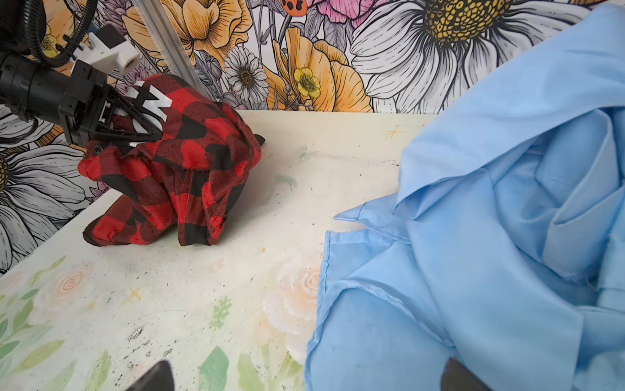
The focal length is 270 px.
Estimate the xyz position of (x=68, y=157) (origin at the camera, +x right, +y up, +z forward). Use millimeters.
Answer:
(-504, 72, 559)

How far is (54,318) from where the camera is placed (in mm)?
352

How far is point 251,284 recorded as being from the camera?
0.306 m

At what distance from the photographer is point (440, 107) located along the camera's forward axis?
46.2 centimetres

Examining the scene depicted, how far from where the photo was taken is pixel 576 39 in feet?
0.612

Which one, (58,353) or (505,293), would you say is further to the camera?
(58,353)

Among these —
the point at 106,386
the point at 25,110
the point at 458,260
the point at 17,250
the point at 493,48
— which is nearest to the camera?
the point at 458,260

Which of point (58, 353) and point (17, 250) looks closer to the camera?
point (58, 353)

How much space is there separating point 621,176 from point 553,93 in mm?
62

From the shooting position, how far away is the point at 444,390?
9.0 cm

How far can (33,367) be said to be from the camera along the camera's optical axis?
0.996 ft

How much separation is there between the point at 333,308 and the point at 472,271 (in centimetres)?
12.7

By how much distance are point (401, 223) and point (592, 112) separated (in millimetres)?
149

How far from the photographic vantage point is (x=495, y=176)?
0.209 meters

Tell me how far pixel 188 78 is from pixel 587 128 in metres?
0.780

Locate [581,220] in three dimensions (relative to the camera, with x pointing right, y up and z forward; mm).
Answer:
(149, -13, 154)

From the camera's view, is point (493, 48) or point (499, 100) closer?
point (499, 100)

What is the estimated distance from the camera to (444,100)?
17.81 inches

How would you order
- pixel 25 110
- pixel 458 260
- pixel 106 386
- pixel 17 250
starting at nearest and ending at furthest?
pixel 458 260
pixel 106 386
pixel 25 110
pixel 17 250

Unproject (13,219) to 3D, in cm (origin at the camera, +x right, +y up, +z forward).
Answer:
(-56.5, -4.2, 50.1)

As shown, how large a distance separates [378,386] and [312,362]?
5.7cm

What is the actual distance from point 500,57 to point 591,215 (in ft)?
1.002

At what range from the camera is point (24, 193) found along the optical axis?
50.9cm
